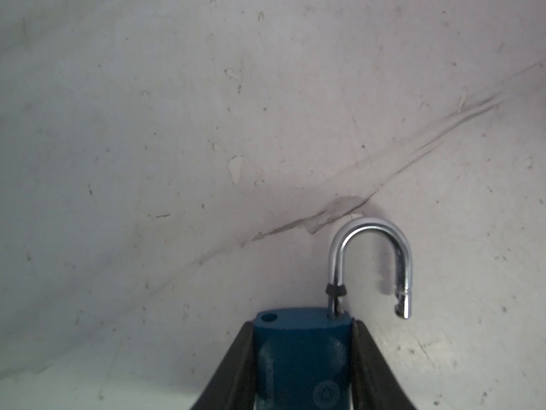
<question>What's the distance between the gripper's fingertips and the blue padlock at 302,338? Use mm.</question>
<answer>14</answer>
